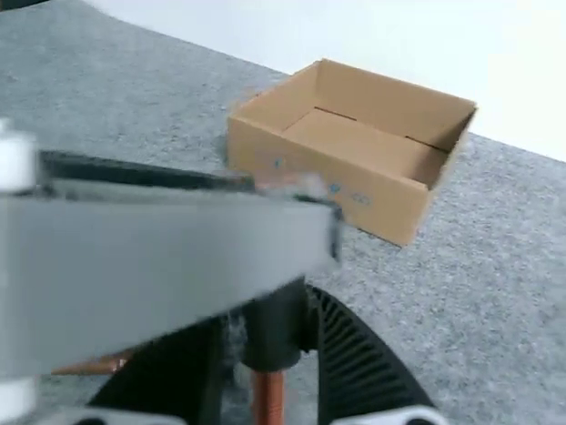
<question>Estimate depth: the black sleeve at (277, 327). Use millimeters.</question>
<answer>108</answer>
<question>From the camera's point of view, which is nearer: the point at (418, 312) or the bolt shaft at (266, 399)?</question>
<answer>bolt shaft at (266, 399)</answer>
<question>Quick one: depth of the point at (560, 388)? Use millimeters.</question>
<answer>209</answer>
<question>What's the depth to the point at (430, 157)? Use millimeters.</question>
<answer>372</answer>
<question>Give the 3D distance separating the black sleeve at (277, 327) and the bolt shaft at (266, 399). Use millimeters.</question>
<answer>24</answer>
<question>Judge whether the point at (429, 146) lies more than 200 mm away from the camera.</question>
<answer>Yes.</answer>
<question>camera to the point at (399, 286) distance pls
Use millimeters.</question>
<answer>258</answer>
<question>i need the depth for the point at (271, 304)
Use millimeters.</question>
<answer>106</answer>
